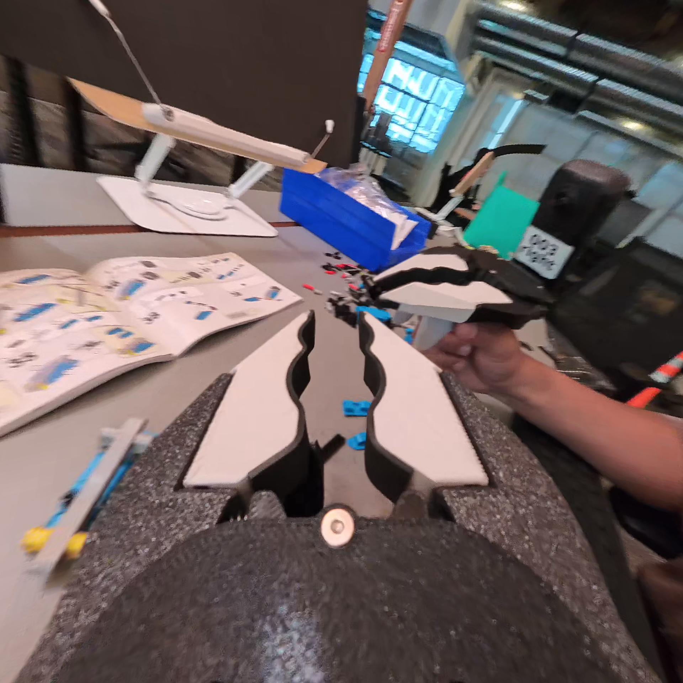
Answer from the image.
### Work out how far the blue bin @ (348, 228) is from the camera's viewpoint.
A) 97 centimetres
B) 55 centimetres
B) 55 centimetres

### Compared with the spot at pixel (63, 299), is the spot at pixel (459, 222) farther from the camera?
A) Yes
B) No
A) Yes

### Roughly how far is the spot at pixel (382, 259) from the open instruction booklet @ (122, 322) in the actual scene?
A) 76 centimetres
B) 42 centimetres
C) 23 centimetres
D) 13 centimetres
B) 42 centimetres

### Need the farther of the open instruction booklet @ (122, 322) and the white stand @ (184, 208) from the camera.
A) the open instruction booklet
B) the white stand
B) the white stand

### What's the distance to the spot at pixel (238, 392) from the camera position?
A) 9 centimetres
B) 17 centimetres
A) 9 centimetres

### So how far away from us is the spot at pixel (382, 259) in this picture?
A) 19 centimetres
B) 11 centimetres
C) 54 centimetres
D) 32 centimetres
C) 54 centimetres

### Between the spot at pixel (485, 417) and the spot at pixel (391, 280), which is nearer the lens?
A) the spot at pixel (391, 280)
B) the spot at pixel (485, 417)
B) the spot at pixel (485, 417)

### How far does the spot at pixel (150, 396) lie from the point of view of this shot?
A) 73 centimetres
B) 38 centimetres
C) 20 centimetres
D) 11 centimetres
C) 20 centimetres

